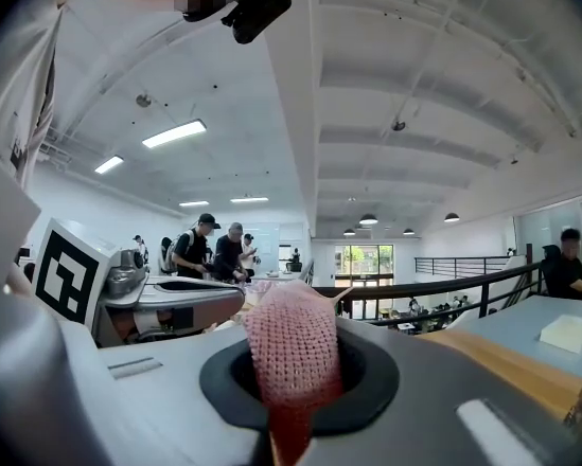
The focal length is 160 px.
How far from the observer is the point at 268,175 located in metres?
4.857

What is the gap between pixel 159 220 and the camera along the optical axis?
5.417 m

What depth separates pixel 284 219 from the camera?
5.771 metres

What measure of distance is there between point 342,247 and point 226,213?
16.151 feet

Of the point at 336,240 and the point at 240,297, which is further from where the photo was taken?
the point at 336,240

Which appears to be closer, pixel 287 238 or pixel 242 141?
pixel 242 141

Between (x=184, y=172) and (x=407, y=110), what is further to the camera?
(x=184, y=172)

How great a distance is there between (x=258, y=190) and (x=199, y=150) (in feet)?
8.193

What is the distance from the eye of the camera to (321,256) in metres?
6.747

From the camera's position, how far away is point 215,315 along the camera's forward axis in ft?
0.427

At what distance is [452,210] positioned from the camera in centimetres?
436.6

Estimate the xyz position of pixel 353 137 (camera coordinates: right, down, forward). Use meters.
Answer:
(1.350, -2.127, 3.063)

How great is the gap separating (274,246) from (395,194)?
487.9 cm

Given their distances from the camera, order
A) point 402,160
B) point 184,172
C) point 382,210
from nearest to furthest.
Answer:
point 402,160 < point 184,172 < point 382,210

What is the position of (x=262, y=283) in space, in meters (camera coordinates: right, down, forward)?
(-0.292, 0.507, 1.575)

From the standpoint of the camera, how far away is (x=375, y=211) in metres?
6.218

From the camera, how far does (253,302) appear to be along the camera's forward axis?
1.346 metres

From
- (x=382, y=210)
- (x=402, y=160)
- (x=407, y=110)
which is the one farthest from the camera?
(x=382, y=210)

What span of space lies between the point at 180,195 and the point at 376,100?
7136 mm

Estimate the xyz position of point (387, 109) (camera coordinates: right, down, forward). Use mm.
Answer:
(1733, -2291, 2210)

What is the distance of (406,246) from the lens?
6.242 m

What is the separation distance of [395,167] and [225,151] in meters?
4.737

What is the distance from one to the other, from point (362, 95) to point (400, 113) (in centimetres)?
88.4
